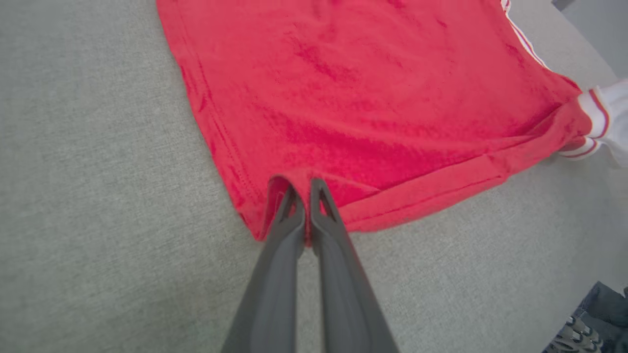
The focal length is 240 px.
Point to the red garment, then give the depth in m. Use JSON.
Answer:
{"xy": [368, 98], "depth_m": 0.207}

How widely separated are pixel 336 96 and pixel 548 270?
244mm

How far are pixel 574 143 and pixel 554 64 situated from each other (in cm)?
13.4

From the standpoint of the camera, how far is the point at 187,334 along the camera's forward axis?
13.1cm

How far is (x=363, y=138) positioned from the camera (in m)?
0.188

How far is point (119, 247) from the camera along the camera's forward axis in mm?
136

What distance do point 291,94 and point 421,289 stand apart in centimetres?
17.5

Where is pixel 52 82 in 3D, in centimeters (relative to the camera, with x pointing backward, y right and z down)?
(-16.3, -18.7, -6.3)

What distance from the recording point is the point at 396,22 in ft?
0.836

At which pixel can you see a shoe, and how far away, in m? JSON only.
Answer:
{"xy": [574, 338], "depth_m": 0.194}

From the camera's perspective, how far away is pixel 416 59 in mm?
237

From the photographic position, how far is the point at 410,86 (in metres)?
0.222

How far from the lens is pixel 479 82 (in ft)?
0.813

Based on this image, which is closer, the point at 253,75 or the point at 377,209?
the point at 377,209

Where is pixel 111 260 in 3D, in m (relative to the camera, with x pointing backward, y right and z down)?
(-0.134, -0.115, 0.052)

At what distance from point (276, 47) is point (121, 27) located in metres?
0.128

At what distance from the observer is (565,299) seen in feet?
0.668

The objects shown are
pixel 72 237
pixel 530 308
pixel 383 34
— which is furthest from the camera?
pixel 383 34

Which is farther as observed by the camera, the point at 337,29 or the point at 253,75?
the point at 337,29
